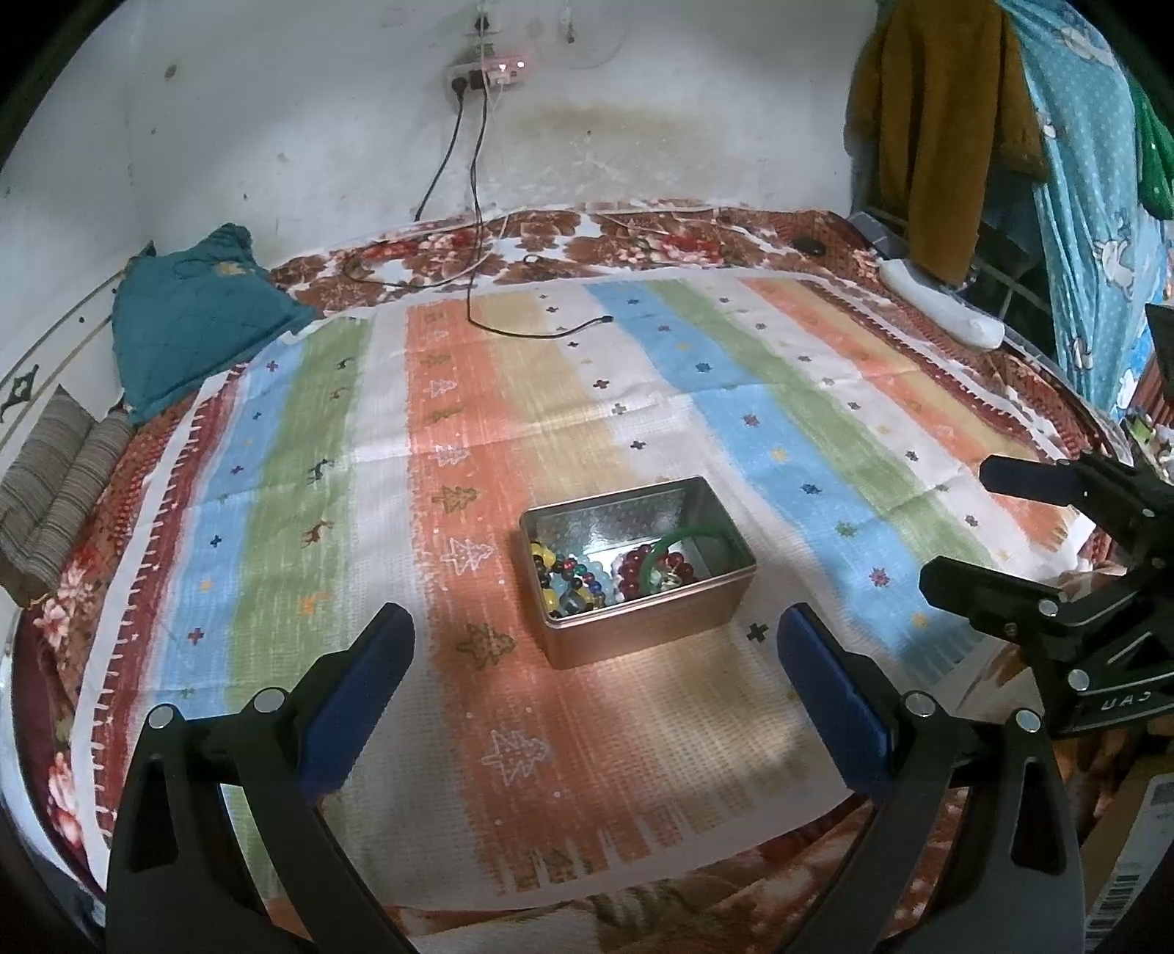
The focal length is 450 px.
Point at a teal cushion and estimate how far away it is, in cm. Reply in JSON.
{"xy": [230, 316], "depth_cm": 57.4}
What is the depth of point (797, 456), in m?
0.452
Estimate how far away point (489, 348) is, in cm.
58.8
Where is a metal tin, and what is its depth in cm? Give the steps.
Position in the image: (593, 528)
Edges: (618, 492), (657, 644)
Apparent size = sqrt((657 - 618)**2 + (644 - 492)**2) = 157 px
True size ~ 11.0 cm
Distance = focal length * true size / apparent size = 450 * 11.0 / 157 = 31.5 cm
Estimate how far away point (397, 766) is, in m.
0.218
